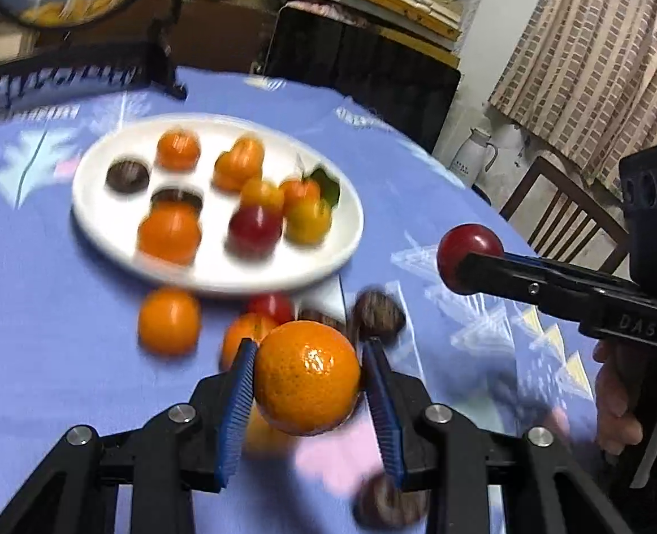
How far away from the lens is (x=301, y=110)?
1.978 ft

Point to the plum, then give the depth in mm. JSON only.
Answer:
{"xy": [466, 247], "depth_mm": 168}

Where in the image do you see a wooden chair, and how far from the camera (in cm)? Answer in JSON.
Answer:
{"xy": [563, 219], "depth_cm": 76.7}

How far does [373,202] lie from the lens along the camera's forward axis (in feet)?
1.374

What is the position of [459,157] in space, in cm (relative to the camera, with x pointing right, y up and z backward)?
(62.0, 51.0, -149.9)

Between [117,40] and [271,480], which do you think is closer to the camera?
[271,480]

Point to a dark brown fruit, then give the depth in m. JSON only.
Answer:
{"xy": [377, 318], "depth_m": 0.248}

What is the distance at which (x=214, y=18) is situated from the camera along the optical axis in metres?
0.968

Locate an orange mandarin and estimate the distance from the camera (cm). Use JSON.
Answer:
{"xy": [307, 377], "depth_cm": 10.1}

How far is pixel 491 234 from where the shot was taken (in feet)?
0.564

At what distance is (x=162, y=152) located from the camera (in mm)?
291

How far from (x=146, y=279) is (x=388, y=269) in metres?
0.215

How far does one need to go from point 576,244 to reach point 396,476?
3.052 feet

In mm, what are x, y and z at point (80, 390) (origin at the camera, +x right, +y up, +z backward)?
(-134, -68, -145)

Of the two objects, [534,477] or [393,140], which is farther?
[393,140]

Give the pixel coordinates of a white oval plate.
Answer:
(111, 224)

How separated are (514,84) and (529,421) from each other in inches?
61.84

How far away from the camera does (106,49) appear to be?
0.366 metres

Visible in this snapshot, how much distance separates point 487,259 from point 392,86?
1502mm

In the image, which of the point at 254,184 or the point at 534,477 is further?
the point at 254,184

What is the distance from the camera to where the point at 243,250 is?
0.827 ft

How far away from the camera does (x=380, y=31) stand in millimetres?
1279
